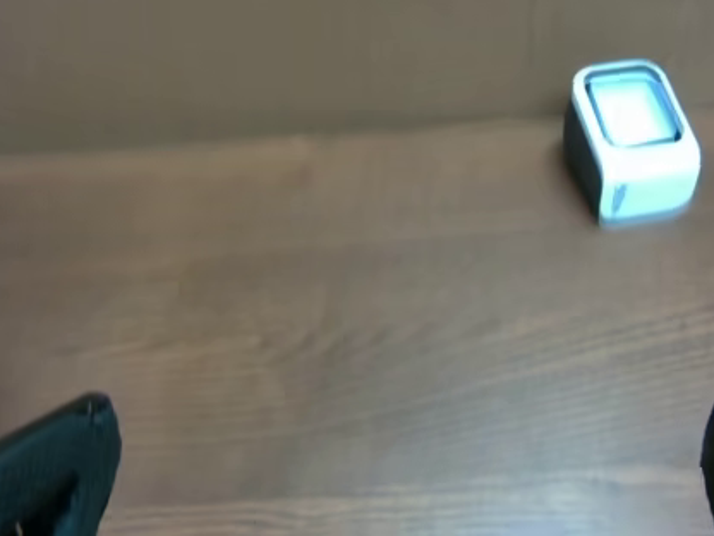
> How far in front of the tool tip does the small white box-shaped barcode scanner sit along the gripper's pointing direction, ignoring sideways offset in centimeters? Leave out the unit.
39.0
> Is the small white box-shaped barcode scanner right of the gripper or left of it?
right
